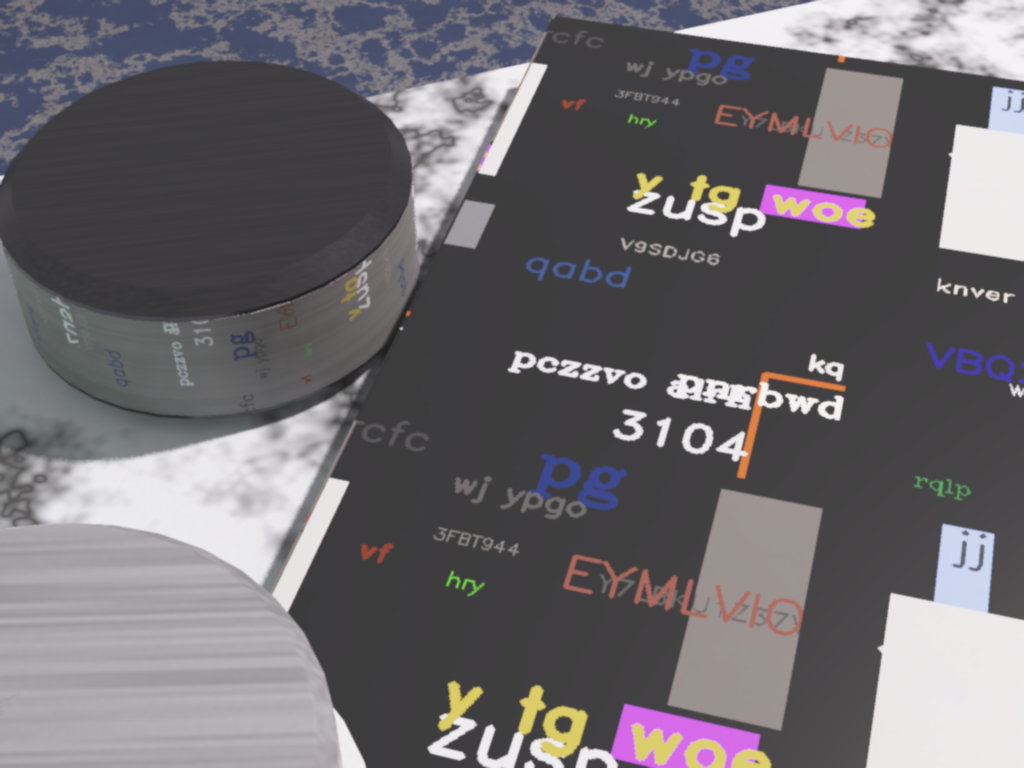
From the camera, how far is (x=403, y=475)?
28.3 centimetres

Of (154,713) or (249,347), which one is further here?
(249,347)

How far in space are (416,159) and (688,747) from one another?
0.609 feet

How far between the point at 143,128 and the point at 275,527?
93mm

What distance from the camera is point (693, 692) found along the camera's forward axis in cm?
25.0

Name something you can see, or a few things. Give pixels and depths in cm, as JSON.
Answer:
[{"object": "can", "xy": [212, 238], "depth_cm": 30.8}]

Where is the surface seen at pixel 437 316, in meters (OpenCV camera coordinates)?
(-0.015, -0.013, 0.314)

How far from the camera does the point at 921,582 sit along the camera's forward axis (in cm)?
26.5

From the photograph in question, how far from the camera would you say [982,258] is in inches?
12.77

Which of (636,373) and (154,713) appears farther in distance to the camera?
(636,373)

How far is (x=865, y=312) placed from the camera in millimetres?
313

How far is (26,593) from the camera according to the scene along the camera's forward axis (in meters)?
0.17

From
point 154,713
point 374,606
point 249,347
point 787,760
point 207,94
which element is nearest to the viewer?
point 154,713

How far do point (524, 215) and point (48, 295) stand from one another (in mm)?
98

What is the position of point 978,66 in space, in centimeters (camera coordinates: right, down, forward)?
(12.0, -8.2, 41.0)

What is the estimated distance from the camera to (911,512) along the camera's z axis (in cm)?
27.6

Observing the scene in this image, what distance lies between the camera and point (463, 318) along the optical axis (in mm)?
313

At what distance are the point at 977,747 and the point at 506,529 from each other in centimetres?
8.4
